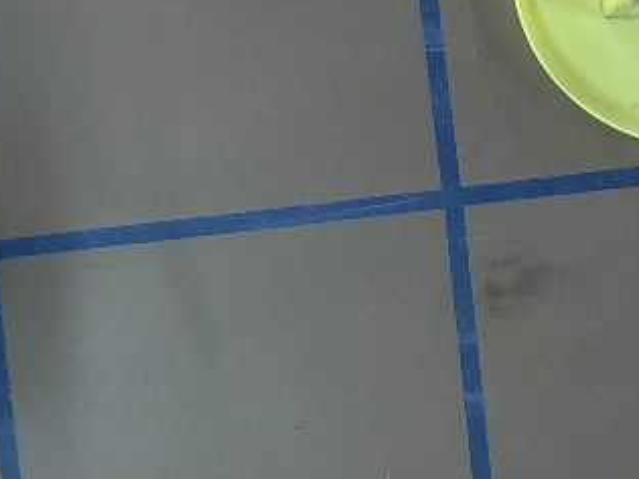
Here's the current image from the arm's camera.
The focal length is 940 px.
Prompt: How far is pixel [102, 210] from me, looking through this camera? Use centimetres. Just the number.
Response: 49

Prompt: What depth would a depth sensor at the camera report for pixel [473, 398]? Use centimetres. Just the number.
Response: 49

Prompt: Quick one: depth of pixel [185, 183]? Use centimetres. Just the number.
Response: 49

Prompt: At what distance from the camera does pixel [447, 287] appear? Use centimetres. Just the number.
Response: 48

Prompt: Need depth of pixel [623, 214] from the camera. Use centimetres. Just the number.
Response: 48

